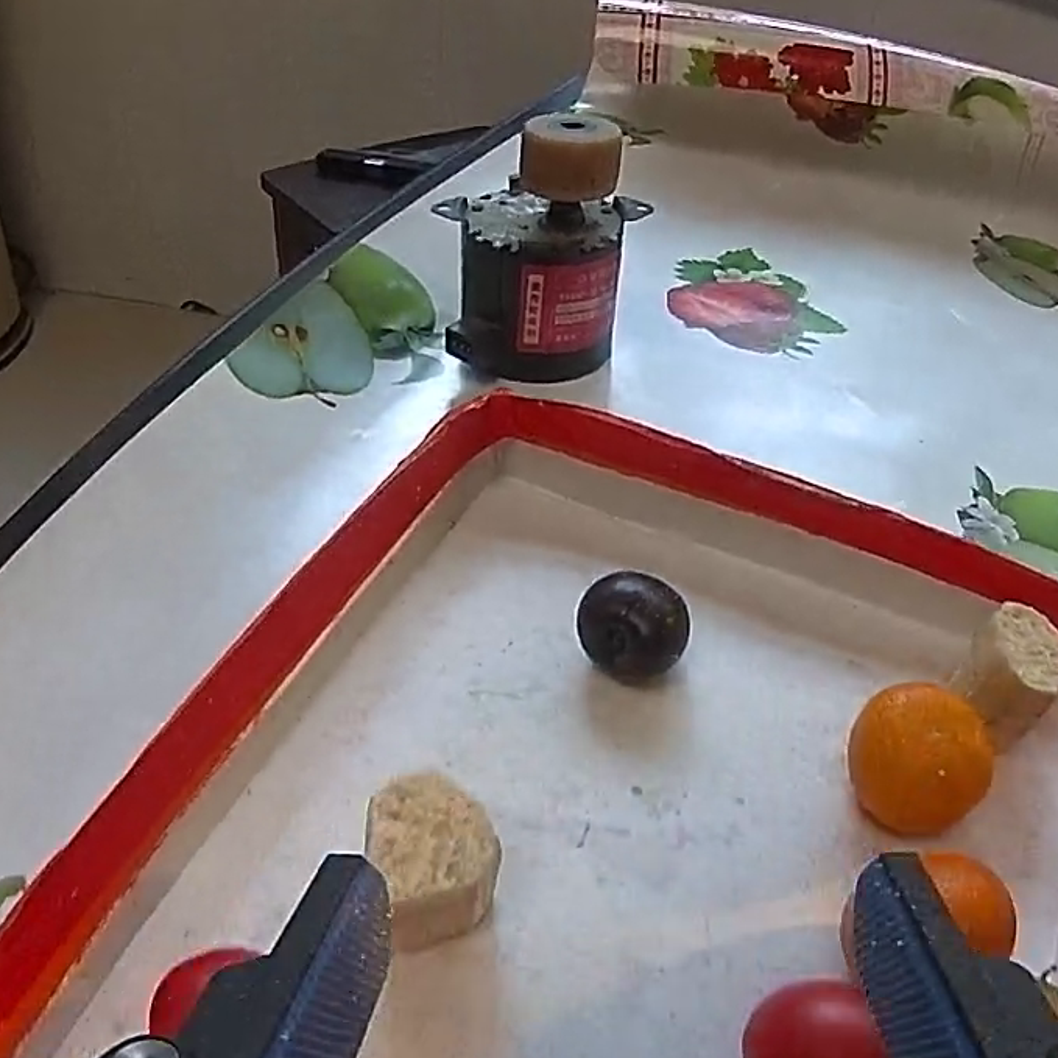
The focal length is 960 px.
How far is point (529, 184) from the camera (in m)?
0.293
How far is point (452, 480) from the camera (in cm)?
27.2
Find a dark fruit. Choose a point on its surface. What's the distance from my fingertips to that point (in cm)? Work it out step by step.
Where the fingertips would meet: at (616, 874), depth: about 13.1 cm
Dark fruit: at (636, 624), depth: about 23.1 cm
Ahead = object depth - fingertip depth = 23.1 - 13.1 = 10.0 cm
Right of the fingertips: about 0.5 cm
Down from the fingertips: about -3.5 cm
Straight-line distance = sqrt(ahead^2 + right^2 + down^2) = sqrt(10.0^2 + 0.5^2 + (-3.5)^2) = 10.6 cm
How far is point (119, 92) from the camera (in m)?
1.387
